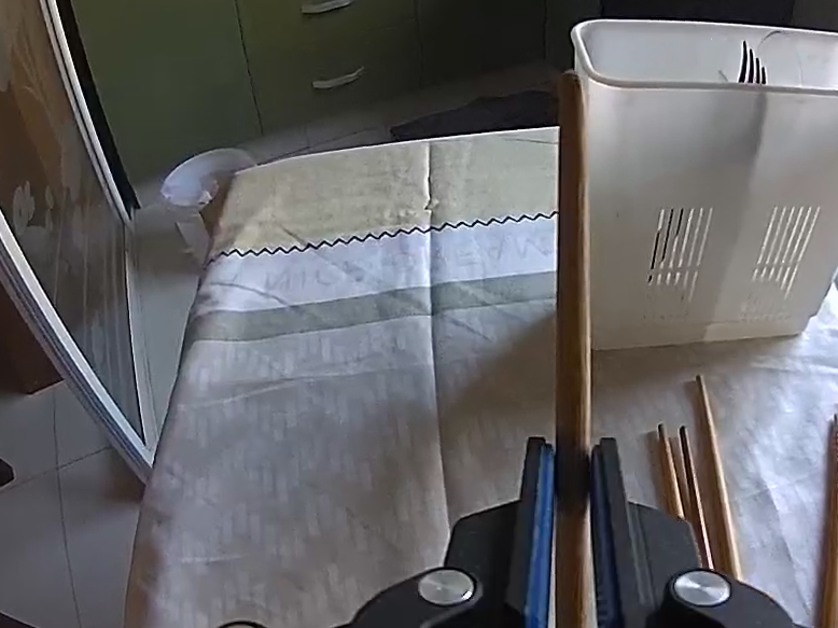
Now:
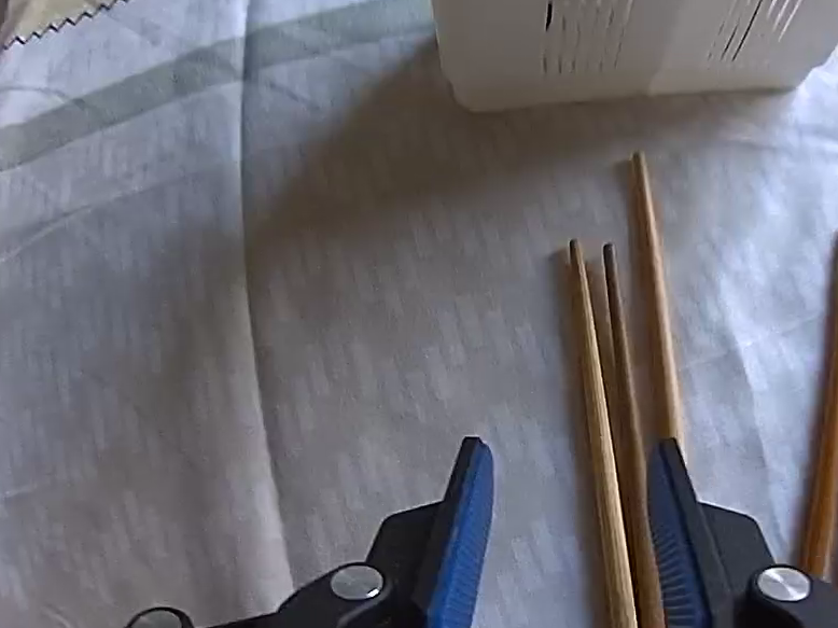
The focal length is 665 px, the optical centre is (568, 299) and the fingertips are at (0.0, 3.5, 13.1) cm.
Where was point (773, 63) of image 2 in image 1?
[783, 314]
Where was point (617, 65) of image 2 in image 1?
[687, 318]
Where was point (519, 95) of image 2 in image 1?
[627, 339]
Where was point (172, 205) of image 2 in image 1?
[382, 386]
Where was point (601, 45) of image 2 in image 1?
[678, 307]
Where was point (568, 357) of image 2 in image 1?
[658, 493]
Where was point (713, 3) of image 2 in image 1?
[743, 278]
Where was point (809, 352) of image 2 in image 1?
[816, 492]
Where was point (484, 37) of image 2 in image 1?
[609, 298]
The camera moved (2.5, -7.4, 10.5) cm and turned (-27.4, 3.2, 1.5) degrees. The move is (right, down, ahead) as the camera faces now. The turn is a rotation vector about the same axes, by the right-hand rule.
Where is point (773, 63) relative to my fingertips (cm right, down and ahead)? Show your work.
In image 1: (783, 314)
Lens distortion: too large to triangulate
Depth by eye ≈ 21.1 cm
Right of the camera ≈ 7.1 cm
Down from the camera ≈ -8.1 cm
From the fingertips = (right, down, depth) - fingertips = (7.1, -8.1, 21.1) - (0.0, 3.5, 13.1) = (7.1, -11.6, 8.0) cm
Between the fingers? no
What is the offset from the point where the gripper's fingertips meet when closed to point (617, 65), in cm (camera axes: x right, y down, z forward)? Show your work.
In image 1: (687, 318)
Lens distortion: too large to triangulate
Depth by eye ≈ 20.2 cm
Right of the camera ≈ 1.6 cm
Down from the camera ≈ -7.4 cm
From the fingertips = (right, down, depth) - fingertips = (1.6, -7.4, 20.2) - (0.0, 3.5, 13.1) = (1.6, -10.9, 7.1) cm
Between the fingers? no
